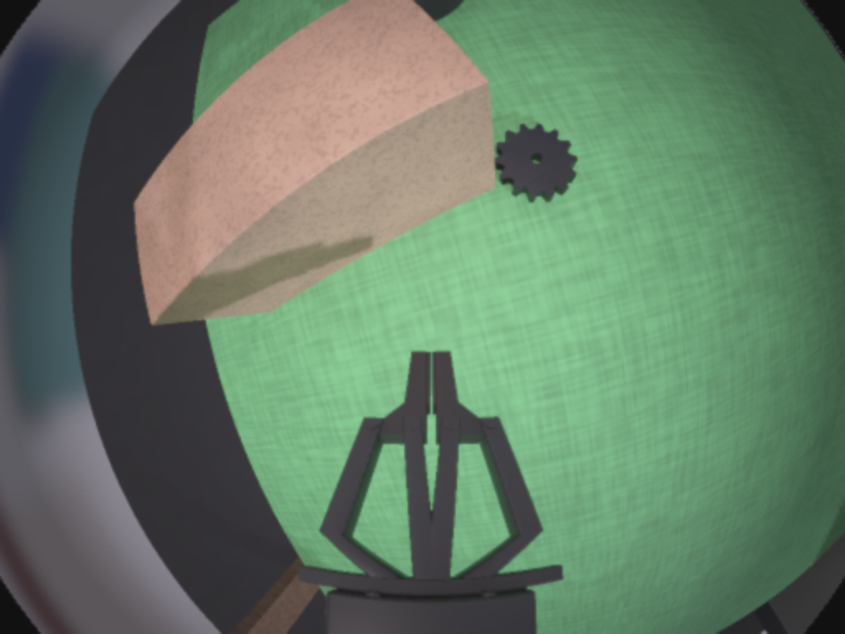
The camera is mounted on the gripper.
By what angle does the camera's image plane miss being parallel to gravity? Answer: About 76 deg.
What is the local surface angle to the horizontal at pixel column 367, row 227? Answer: About 90 deg.
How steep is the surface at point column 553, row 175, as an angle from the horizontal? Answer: About 0 deg.
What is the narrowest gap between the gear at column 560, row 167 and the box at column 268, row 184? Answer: About 0.5 centimeters.
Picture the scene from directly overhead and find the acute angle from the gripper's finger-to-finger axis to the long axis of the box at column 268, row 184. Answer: About 25 deg.
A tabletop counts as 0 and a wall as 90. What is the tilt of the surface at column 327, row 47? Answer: About 0 deg.
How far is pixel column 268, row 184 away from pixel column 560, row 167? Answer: About 15.4 centimeters.
